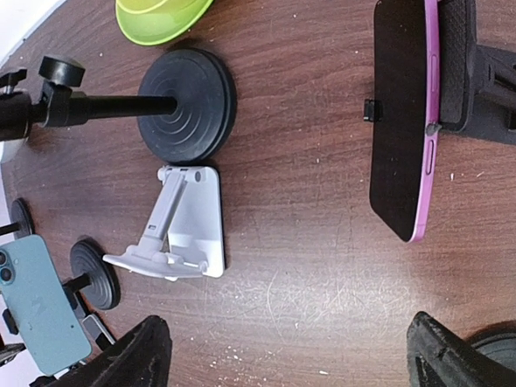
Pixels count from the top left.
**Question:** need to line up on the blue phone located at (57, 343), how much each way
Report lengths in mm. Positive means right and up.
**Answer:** (-243, -165)

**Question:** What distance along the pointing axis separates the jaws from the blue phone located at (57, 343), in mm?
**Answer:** 64

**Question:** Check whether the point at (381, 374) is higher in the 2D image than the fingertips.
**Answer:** no

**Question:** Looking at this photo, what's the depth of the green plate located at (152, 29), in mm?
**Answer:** 257

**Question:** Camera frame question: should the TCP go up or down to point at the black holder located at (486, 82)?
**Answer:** up

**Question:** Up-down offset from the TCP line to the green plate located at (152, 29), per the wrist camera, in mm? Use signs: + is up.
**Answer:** 121

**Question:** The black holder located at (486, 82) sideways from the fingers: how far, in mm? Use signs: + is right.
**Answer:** 103

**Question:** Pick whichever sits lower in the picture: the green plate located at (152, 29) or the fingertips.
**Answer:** the fingertips

